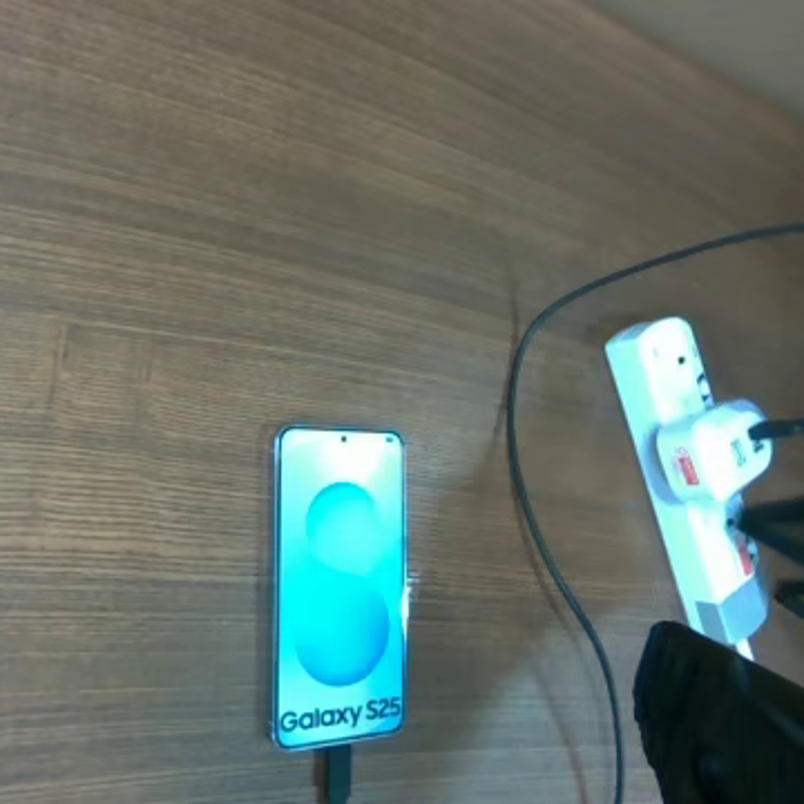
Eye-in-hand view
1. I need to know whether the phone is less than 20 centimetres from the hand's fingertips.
No.
